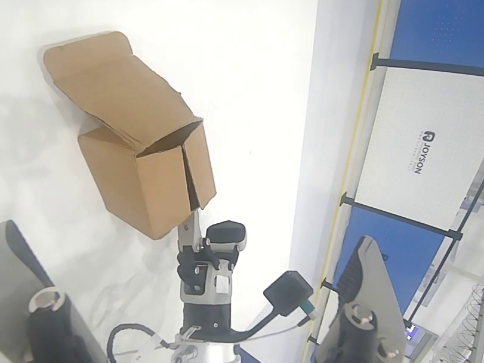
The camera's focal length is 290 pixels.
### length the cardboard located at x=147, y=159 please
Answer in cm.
About 16.6 centimetres.

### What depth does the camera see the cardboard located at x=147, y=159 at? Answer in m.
About 0.211 metres.

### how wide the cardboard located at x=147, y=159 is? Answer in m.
About 0.099 metres.

